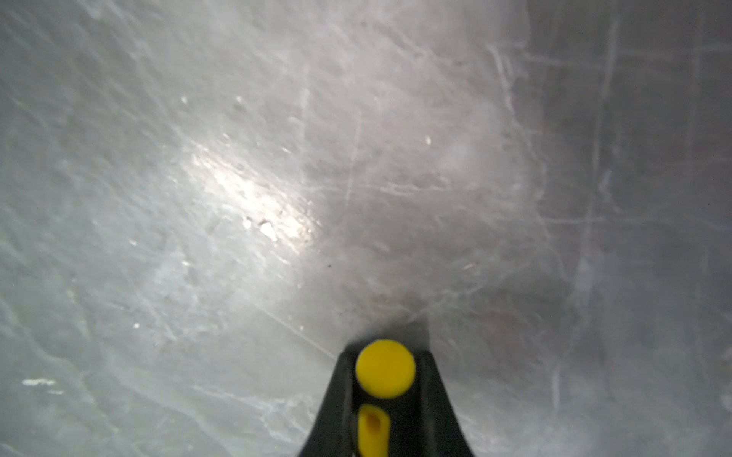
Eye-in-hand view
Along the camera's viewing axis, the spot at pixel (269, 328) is eighty-six millimetres out.
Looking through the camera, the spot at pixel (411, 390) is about seventy-three millimetres away.
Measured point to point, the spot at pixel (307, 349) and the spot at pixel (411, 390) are thirty-eight millimetres apart.
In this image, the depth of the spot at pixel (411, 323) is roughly eighty-seven millimetres.
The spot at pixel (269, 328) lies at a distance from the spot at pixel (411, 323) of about forty-eight millimetres.
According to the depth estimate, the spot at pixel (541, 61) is sixty-two millimetres from the camera.
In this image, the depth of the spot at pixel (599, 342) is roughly ninety-two millimetres.
